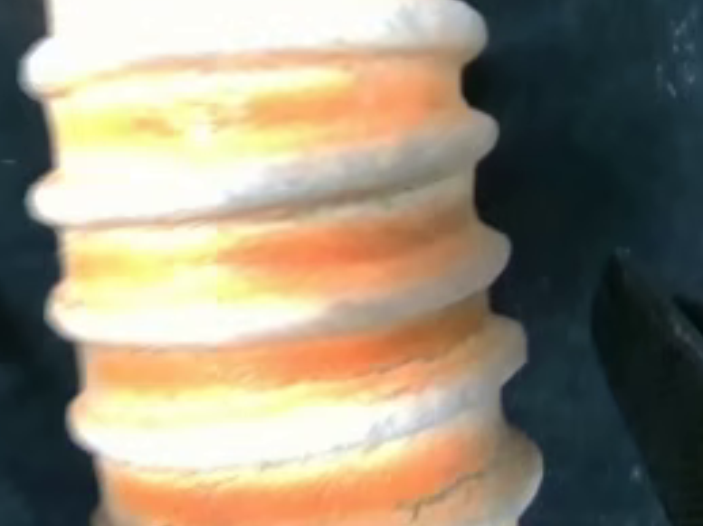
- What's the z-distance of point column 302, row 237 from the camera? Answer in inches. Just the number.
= 4.0
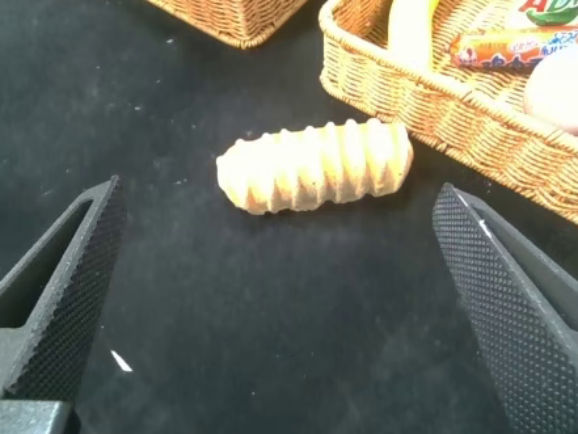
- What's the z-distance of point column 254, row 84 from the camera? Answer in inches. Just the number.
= 15.5
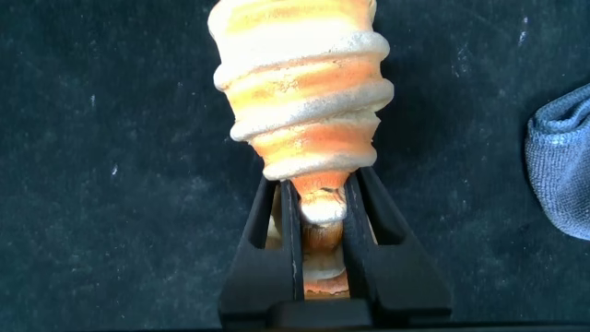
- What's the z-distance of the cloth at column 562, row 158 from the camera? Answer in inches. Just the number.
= 5.1
